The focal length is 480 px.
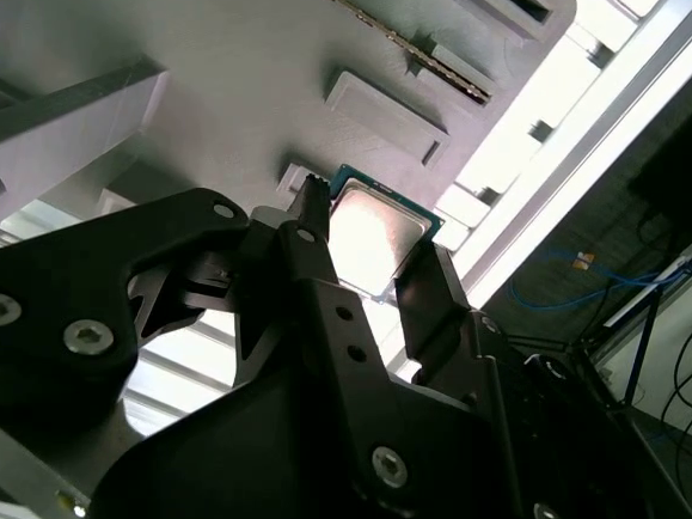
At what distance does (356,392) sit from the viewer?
0.074 m

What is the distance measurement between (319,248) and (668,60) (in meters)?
0.205

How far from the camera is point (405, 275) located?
16.1 centimetres

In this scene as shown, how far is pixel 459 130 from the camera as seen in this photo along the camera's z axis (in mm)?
226

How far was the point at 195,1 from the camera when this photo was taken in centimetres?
19.8

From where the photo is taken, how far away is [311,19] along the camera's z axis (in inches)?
7.96

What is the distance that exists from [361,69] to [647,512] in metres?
0.188

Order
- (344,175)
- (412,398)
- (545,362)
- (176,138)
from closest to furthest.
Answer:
(412,398)
(545,362)
(344,175)
(176,138)

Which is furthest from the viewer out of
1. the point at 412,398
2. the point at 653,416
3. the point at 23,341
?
the point at 653,416

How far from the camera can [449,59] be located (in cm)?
19.6

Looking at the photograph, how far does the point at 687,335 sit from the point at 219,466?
4.721ft

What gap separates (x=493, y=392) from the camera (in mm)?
92

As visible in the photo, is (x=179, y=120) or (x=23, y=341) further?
(x=179, y=120)

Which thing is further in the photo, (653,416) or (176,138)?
(653,416)

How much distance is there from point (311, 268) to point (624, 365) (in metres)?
1.356

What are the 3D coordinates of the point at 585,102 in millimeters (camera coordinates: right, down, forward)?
(114, -75, 227)

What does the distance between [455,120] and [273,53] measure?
3.49 inches

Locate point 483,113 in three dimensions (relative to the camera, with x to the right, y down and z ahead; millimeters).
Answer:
(64, -68, 221)

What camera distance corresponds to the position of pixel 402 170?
235mm

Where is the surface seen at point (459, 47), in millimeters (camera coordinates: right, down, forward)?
(50, -93, 208)

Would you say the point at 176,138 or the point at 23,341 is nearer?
the point at 23,341

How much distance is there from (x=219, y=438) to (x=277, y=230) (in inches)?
2.54

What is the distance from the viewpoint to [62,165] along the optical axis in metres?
0.152
